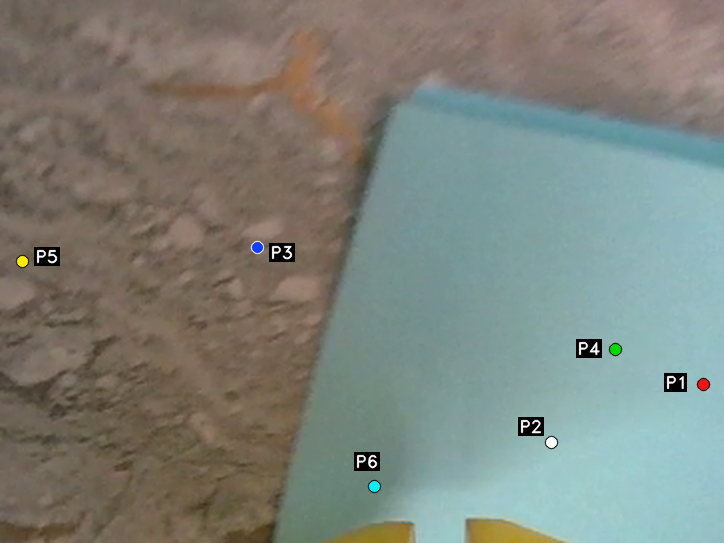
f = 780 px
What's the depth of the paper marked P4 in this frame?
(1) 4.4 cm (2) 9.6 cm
2

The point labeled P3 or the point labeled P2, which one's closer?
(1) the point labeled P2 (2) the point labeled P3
2

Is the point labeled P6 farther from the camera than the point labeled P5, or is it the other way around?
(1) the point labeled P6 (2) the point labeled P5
1

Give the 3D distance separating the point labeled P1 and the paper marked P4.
2.1 cm

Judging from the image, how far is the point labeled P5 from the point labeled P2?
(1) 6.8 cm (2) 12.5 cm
1

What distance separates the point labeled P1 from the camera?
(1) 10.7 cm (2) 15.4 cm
1

